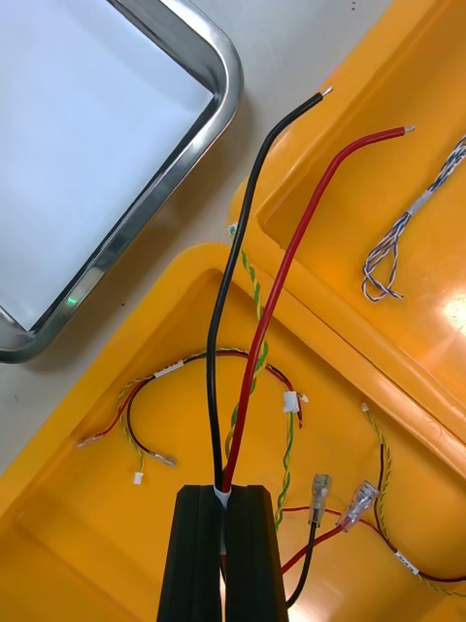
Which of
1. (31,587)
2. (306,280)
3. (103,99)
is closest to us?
(306,280)

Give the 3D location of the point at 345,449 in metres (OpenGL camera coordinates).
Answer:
(0.090, -0.104, -0.285)

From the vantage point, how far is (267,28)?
24.9 cm

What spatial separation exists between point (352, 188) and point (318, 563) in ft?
0.939

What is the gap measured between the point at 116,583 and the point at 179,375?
0.623 ft

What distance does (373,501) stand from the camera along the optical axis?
0.288 meters

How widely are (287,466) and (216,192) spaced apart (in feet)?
0.680

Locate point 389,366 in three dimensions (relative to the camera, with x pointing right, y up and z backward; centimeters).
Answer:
(9.1, -3.1, -21.1)

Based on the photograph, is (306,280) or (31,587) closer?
(306,280)

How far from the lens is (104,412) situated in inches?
11.40

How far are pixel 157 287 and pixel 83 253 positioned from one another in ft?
0.307

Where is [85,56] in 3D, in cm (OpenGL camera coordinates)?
(-9.3, 17.0, -25.4)

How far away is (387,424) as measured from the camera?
11.06 inches

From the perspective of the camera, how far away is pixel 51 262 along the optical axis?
275 millimetres

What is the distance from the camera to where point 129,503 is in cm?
30.3

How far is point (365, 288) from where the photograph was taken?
26.2 centimetres

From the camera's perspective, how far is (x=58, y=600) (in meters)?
0.293

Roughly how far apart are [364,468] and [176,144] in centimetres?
27.0

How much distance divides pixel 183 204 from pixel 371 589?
33.1 cm

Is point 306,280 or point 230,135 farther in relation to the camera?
point 230,135

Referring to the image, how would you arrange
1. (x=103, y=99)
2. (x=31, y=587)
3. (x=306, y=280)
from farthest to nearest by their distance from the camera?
1. (x=31, y=587)
2. (x=103, y=99)
3. (x=306, y=280)

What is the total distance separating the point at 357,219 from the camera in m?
0.261
